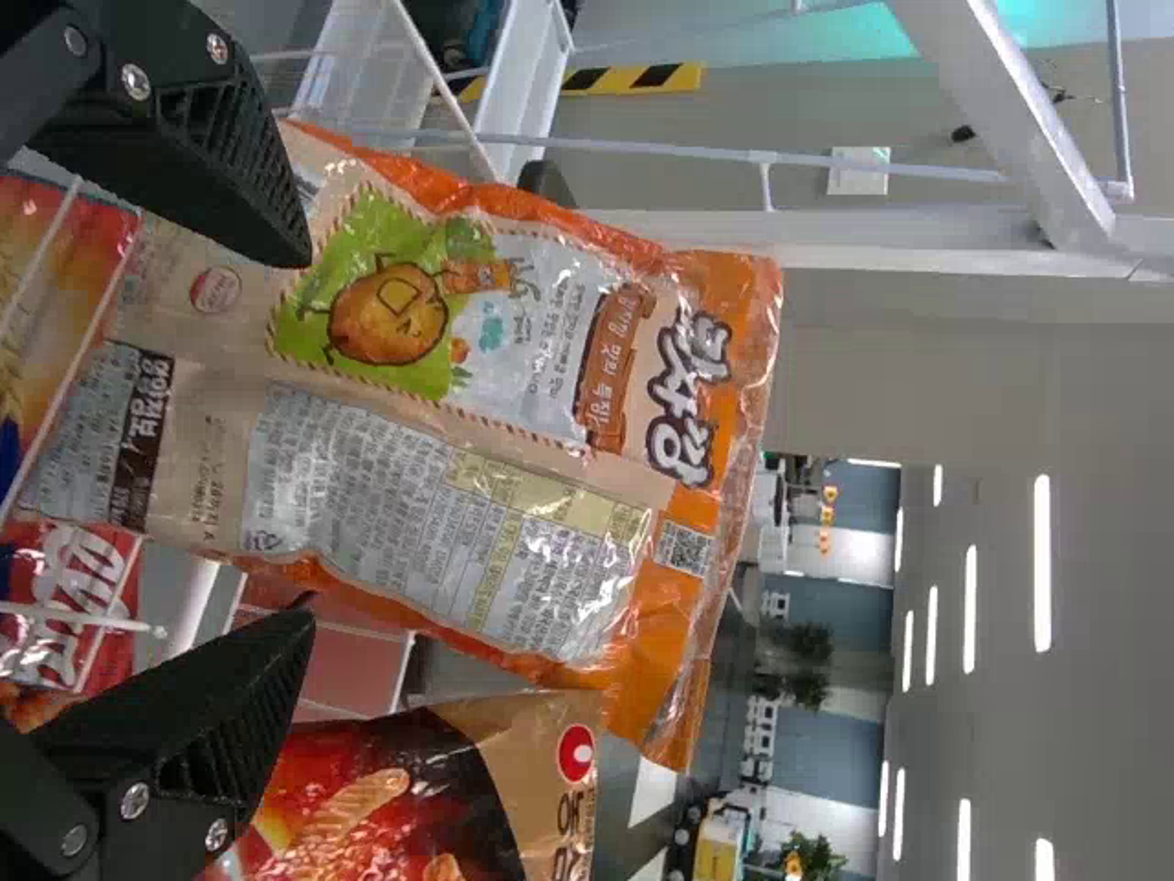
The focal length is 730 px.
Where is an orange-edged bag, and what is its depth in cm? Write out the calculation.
Position in the image: (474, 426)
Opposite edges: (129, 277), (739, 520)
Span in the image = √((739 - 129)² + (520 - 277)²) = 657 px
True span ≈ 19.5 cm
Distance = focal length · true span / span in the image = 730 · 19.5 / 657 = 21.7 cm
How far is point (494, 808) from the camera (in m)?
0.192
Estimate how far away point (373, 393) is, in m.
0.204
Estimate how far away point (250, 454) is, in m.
0.202
